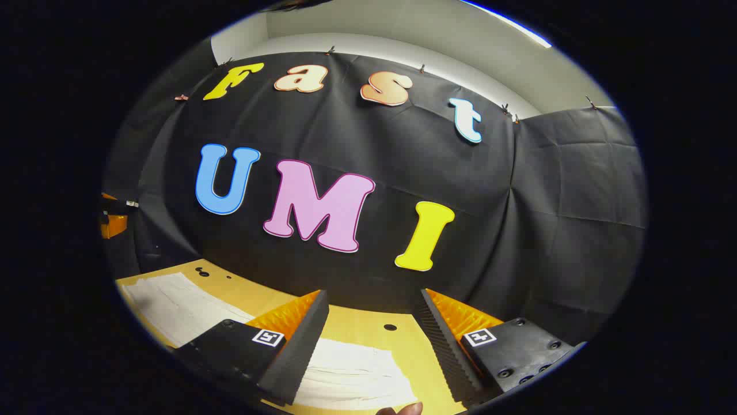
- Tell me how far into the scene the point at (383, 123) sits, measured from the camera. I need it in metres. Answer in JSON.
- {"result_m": 0.681}
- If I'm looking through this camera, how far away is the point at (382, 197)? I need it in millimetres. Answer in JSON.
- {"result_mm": 723}
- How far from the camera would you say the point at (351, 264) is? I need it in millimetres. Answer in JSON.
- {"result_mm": 735}
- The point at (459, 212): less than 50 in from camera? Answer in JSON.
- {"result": true}
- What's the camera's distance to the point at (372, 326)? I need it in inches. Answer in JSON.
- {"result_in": 26.1}
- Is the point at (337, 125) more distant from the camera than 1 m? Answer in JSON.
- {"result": false}
